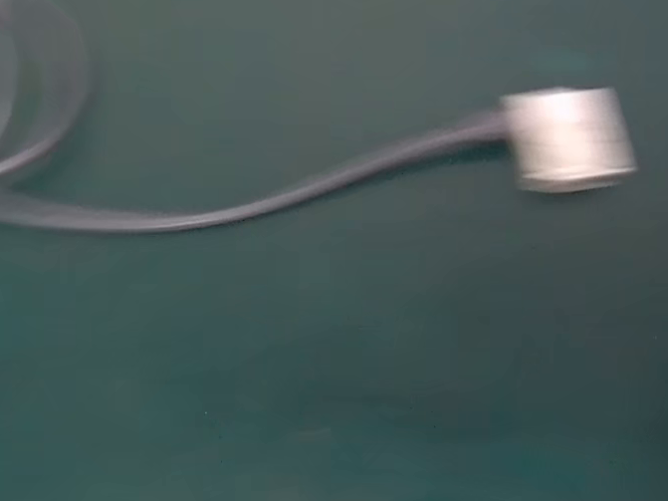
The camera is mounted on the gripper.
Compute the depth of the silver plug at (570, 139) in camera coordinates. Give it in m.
0.297 m
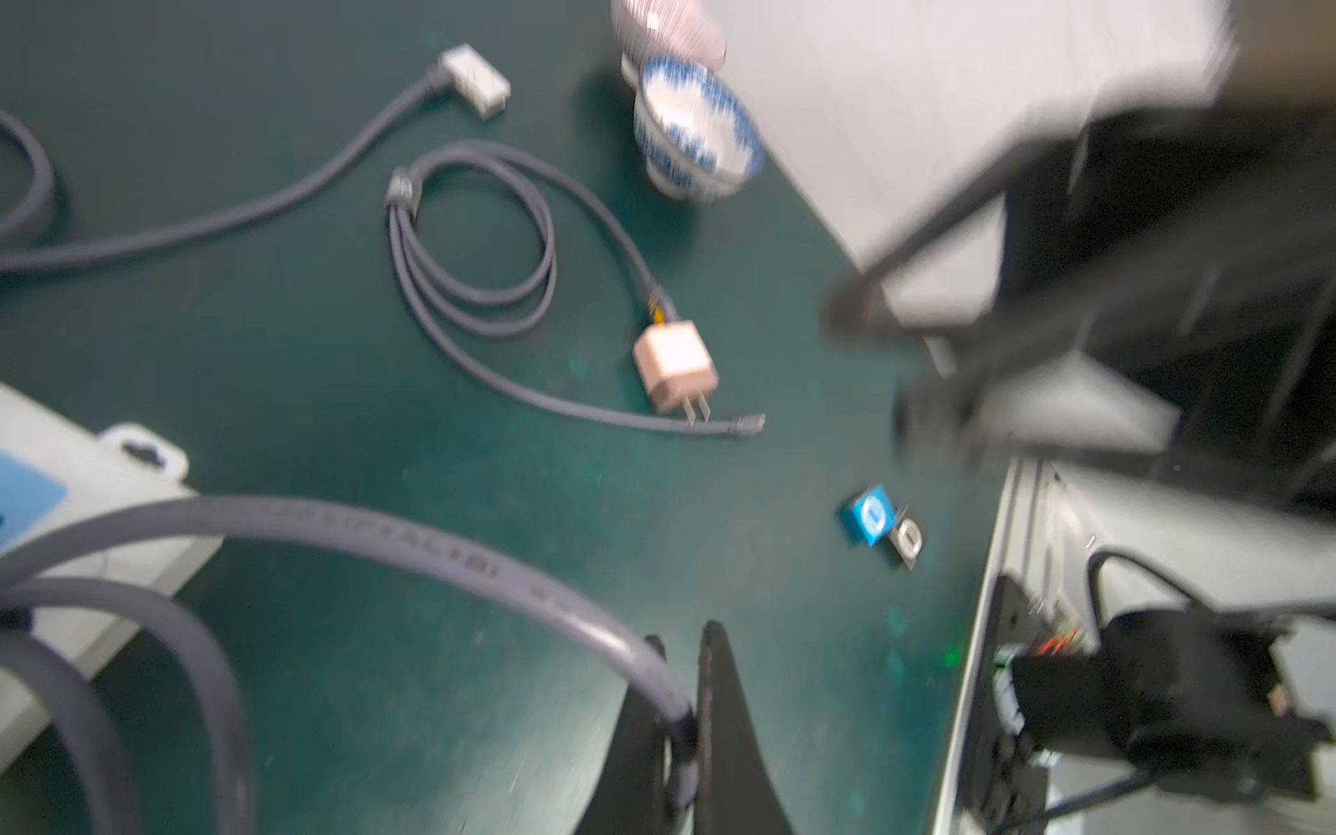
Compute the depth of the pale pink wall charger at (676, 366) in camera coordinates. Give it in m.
0.293 m
